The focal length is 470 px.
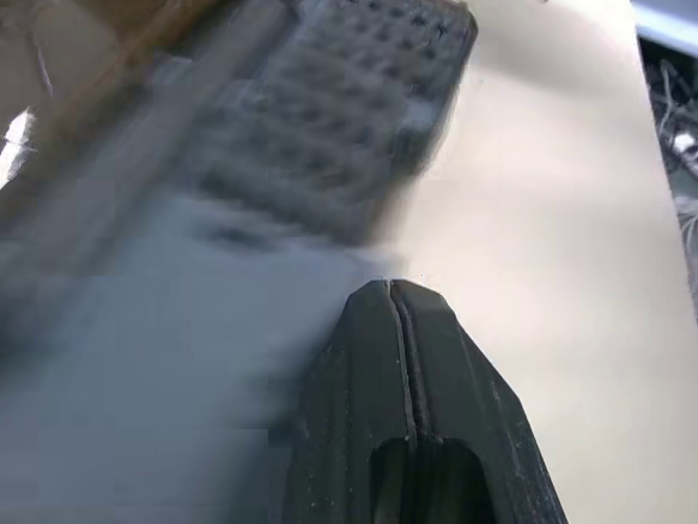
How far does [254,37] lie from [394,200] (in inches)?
2.65

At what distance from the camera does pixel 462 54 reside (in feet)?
0.548

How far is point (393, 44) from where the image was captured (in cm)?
15.9

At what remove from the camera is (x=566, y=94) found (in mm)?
193

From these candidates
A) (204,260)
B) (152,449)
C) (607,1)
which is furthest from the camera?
(607,1)

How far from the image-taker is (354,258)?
11.1cm

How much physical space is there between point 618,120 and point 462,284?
0.388ft

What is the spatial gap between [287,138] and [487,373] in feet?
0.270

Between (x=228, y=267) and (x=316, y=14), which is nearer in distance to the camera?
(x=228, y=267)

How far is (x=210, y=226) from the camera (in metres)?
0.105

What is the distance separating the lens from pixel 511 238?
5.68 inches

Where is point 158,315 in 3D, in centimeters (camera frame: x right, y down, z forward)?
(-3.6, 1.0, 8.9)

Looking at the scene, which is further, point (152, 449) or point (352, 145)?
point (352, 145)

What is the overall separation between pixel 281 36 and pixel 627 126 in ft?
0.465

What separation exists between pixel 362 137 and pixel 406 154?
15mm

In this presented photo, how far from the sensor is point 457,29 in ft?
0.558

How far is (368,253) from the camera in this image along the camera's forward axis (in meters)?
0.116

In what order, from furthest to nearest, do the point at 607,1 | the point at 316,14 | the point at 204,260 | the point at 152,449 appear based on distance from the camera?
the point at 607,1 > the point at 316,14 > the point at 204,260 > the point at 152,449

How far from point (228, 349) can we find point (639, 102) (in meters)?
0.204

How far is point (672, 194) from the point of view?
175 mm

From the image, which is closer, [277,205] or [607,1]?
[277,205]

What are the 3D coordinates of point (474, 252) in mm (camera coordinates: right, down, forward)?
(36, -3, 138)

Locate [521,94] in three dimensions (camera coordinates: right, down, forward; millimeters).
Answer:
(68, -66, 185)
